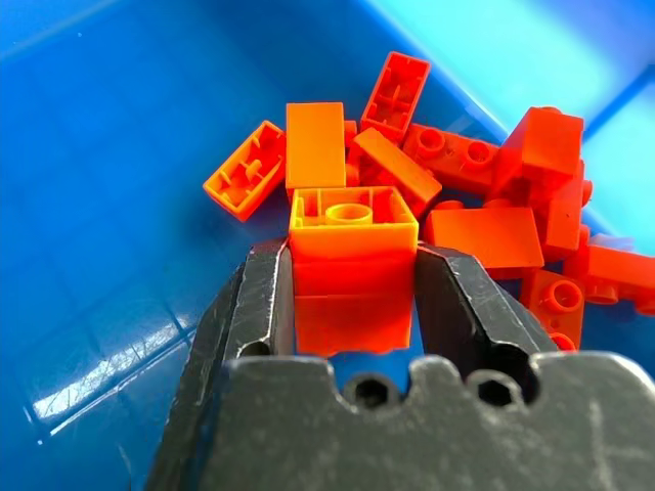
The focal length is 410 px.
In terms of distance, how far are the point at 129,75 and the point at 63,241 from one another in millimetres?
73

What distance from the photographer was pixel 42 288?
0.137 meters

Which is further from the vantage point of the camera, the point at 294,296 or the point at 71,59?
the point at 71,59

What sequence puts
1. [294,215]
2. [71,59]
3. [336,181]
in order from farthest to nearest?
[71,59] > [336,181] > [294,215]

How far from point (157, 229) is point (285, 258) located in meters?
0.070

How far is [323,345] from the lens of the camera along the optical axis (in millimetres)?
110

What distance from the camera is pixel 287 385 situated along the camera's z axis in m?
0.051

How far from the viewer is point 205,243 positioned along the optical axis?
5.50 inches

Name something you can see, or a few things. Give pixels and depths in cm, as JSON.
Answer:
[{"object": "orange block", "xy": [350, 261], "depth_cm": 9.9}]

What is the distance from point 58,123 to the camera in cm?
15.7

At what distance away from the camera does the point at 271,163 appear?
0.142 m

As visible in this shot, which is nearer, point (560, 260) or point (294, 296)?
point (294, 296)

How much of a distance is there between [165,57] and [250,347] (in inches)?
5.90

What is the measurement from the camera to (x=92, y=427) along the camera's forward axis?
12.4 centimetres

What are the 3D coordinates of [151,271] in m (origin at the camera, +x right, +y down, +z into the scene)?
(-0.058, 0.009, 0.137)

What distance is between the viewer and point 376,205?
4.40 inches

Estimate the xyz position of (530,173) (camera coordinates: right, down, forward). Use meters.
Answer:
(0.063, -0.022, 0.121)

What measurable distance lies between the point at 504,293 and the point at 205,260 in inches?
3.86
